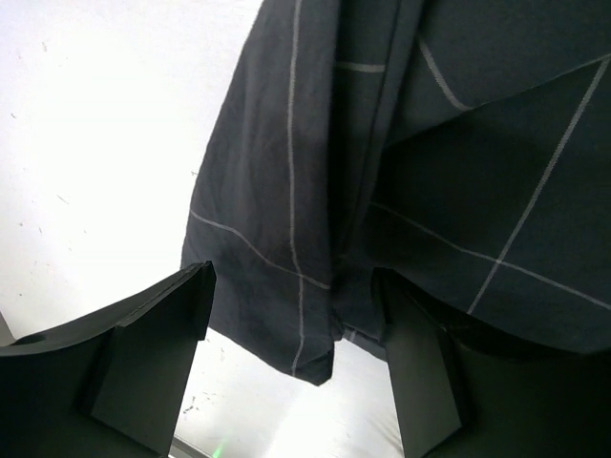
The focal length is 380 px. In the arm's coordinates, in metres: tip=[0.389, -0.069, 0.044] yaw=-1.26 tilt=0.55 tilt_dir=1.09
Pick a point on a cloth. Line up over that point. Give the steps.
Cloth: at (421, 138)
Going straight down, the gripper lands at: (290, 274)
Offset right in the picture ≈ 0.041 m
Offset up in the picture ≈ 0.055 m
Picture right, in the arm's axes = (cos(yaw), sin(yaw)) = (cos(-1.26), sin(-1.26)) = (0.306, -0.952)
Picture up, in the arm's axes = (-sin(yaw), cos(yaw)) = (0.952, 0.306)
Move = offset right × picture right + offset up × picture up = 0.041 × (0.306, -0.952) + 0.055 × (0.952, 0.306) = (0.065, -0.022) m
Goal = tip + move = (0.389, -0.069) + (0.065, -0.022) = (0.454, -0.091) m
Distance to move = √(0.065² + (-0.022)²) = 0.069 m
Lined up before moving (within 0.02 m)? 0.069 ≥ 0.02, so no
